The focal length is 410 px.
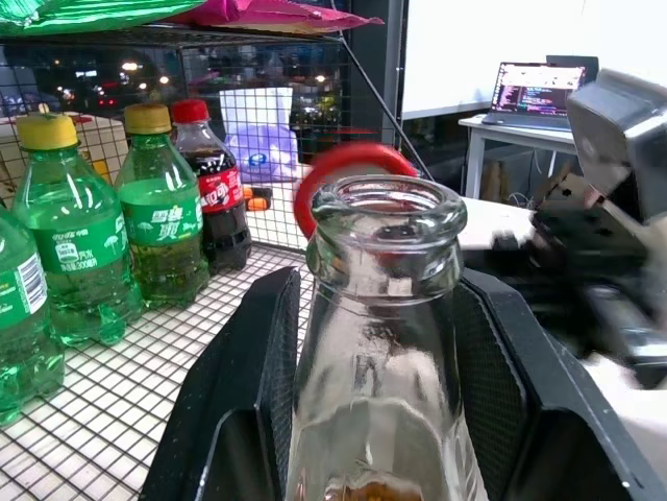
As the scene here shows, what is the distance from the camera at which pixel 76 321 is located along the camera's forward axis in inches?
11.29

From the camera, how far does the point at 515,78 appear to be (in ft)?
5.009

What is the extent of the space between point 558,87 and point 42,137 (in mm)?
1674

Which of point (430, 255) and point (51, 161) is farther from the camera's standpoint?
point (51, 161)

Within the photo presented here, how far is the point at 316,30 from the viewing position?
284 millimetres

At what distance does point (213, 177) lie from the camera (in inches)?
14.12

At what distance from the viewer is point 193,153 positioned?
355 millimetres

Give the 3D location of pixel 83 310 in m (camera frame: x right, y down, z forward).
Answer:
(-0.175, 0.042, 0.285)

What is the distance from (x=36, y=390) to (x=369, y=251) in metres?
0.265

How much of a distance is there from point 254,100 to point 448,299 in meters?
0.622

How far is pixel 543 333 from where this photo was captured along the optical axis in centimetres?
7.0

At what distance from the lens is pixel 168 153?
0.311m

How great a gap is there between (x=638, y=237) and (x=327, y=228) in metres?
0.120

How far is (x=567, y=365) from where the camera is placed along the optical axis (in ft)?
0.211

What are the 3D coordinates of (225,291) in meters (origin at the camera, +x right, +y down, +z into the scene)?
(-0.099, 0.038, 0.377)

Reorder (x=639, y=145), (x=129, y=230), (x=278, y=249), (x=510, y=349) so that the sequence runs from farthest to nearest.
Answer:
(x=278, y=249), (x=129, y=230), (x=639, y=145), (x=510, y=349)

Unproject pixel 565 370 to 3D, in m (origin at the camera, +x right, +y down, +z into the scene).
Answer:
(0.036, 0.019, 0.064)

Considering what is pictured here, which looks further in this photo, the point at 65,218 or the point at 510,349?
the point at 65,218

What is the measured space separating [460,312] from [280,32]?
0.811 ft

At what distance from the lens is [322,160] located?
138mm

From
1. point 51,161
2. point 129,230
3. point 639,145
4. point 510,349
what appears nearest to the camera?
point 510,349

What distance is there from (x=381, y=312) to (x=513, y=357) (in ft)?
0.087

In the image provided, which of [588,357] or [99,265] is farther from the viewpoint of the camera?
[99,265]
